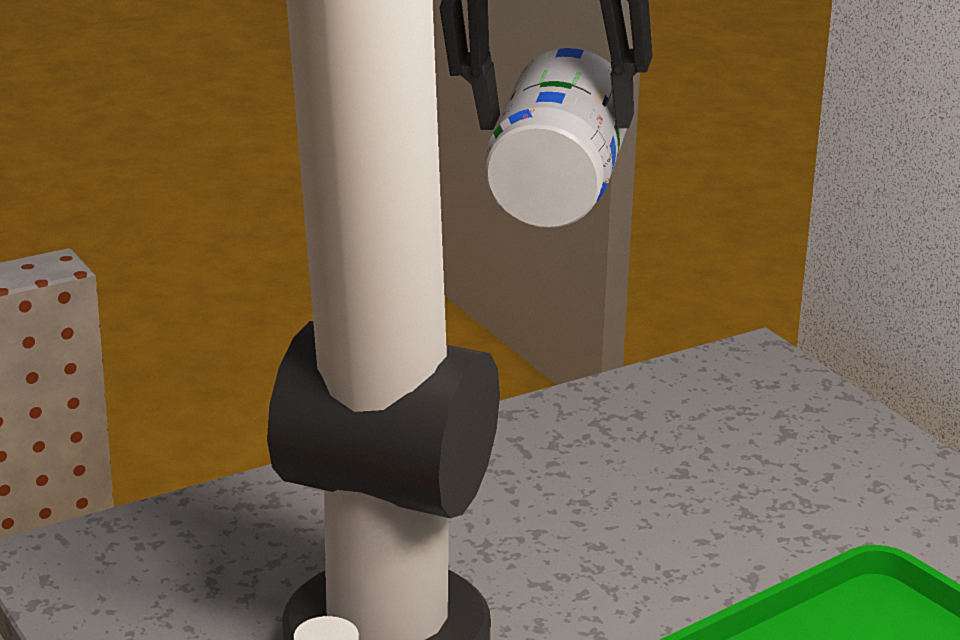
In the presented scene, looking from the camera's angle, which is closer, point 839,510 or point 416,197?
point 416,197

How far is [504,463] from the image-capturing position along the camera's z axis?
4.644 feet

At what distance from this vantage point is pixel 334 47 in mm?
967

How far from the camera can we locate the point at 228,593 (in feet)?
4.160

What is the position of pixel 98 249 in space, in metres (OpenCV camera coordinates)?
(-0.753, -0.139, 3.928)

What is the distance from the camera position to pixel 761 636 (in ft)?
4.042

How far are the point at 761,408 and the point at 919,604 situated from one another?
0.263 meters

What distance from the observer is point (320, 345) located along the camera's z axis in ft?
3.560

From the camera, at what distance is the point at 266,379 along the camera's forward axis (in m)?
3.470

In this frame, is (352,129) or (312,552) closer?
(352,129)

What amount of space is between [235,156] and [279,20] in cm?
92.4

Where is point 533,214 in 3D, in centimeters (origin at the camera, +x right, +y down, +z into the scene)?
(3.5, -7.0, 131.8)

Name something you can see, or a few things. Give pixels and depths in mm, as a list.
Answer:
- jar (555, 140): 1284 mm

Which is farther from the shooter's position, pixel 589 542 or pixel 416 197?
pixel 589 542

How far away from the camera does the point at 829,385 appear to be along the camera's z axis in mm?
1526

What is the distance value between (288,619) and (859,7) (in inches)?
25.69

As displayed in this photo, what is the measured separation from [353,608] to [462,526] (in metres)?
0.199

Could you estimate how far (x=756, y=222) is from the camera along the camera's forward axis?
13.452ft
